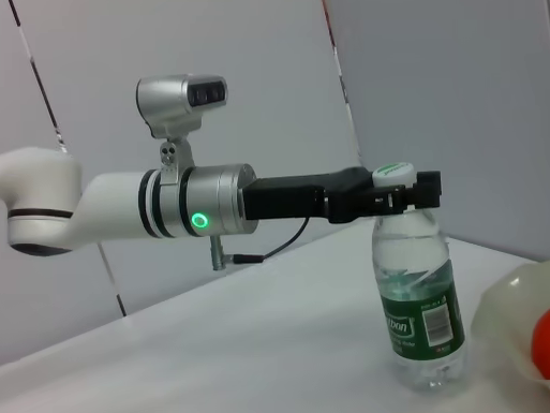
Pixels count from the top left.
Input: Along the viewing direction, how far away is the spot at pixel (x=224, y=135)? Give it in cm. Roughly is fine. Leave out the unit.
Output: 92
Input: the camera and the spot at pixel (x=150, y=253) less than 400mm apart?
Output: nope
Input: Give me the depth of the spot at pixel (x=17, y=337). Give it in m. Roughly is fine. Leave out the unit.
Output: 0.85
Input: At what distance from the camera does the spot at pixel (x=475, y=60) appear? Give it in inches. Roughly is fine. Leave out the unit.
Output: 27
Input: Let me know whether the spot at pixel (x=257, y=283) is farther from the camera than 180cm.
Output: nope
